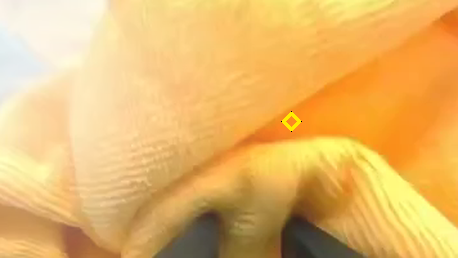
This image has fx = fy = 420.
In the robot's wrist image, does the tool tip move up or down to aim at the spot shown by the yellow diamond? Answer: up
